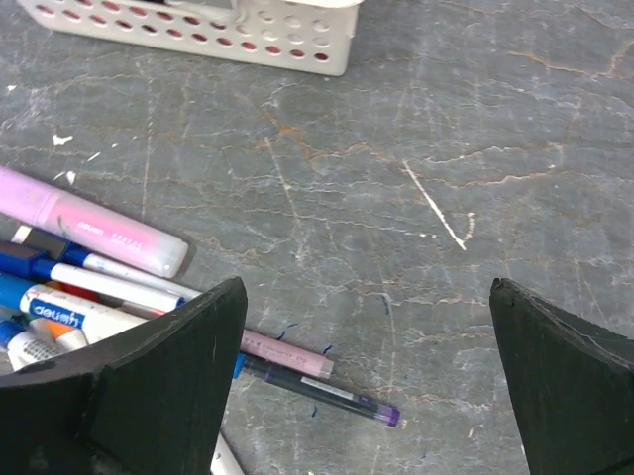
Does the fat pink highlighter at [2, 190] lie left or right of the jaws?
left
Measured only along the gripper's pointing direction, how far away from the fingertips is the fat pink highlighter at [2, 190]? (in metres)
approximately 0.083 m
